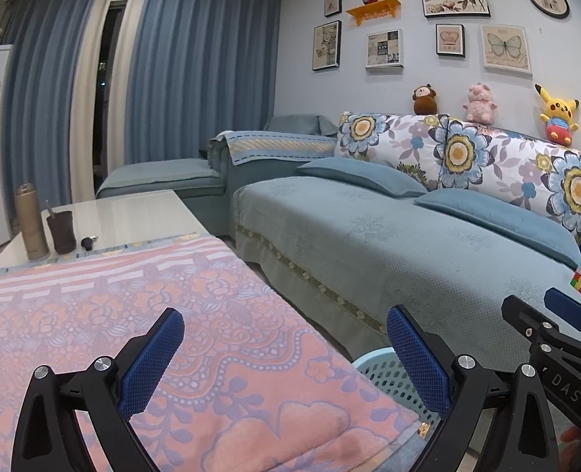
please estimate depth for the spot at pixel <419, 132>
In millimetres, please. No need to be exact. Leave out the unit.
Answer: 999
depth from camera for the spot at pixel <332, 126>
In millimetres, please. No need to be exact. Leave out the unit.
Answer: 1809
i need the depth for the spot at pixel <383, 363>
In millimetres, please. No need to be exact. Leave out the unit.
Answer: 454
Verify: the spot at pixel <322, 87> has smaller depth from the camera than the spot at pixel <70, 254>. Write 1 for yes and 0 for no.
Answer: 0
What is the depth value of the spot at pixel <241, 194>? In millimetres, please. No need to be exact. Leave out the unit.
Answer: 1175
Range to the spot at pixel <342, 31>? In millimetres, please. No need to be exact. Leave out the unit.
Answer: 1505
Straight-line distance, the spot at pixel <342, 31> to the spot at pixel <332, 126>? In millimetres, please. No need to be exact. Leave out the unit.
Answer: 846
